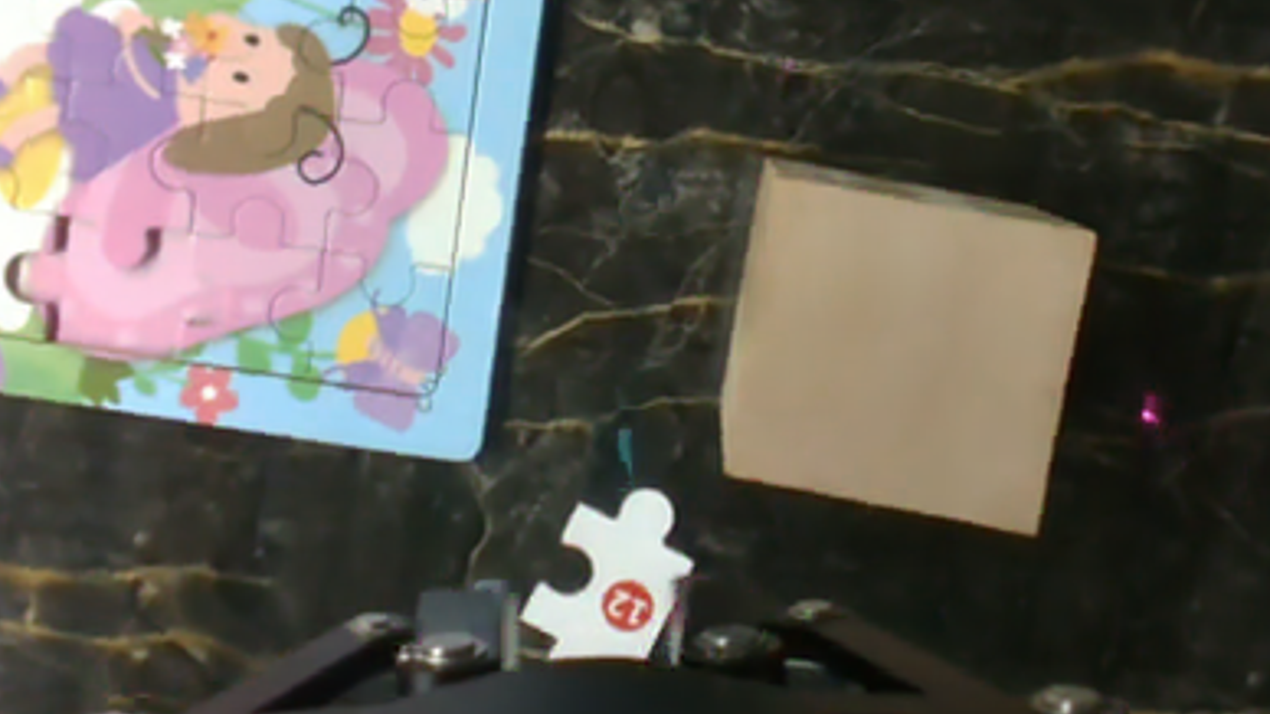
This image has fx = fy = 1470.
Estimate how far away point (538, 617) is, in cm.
34.6
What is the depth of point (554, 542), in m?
0.34
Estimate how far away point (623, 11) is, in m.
0.33
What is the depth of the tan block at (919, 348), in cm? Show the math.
Real span ≈ 6.1 cm
Opposite edges: (738, 313), (1065, 378)
Span in the image = √((1065 - 738)² + (378 - 313)²) = 333 px
Depth = focal length · real span / span in the image = 1470 · 6.1 / 333 = 26.9 cm
